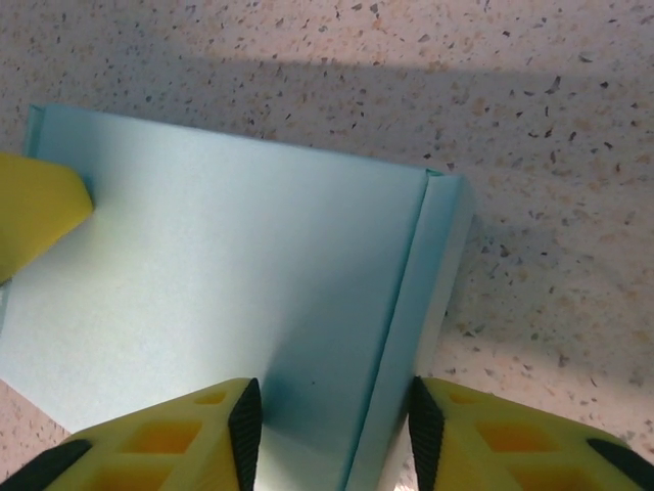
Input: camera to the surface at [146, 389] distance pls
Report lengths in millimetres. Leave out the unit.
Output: 117
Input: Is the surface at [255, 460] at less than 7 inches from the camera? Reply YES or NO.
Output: YES
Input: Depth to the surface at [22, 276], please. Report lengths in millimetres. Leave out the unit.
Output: 143
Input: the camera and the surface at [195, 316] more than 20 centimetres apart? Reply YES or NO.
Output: NO
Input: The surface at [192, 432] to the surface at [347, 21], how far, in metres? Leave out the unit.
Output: 0.141
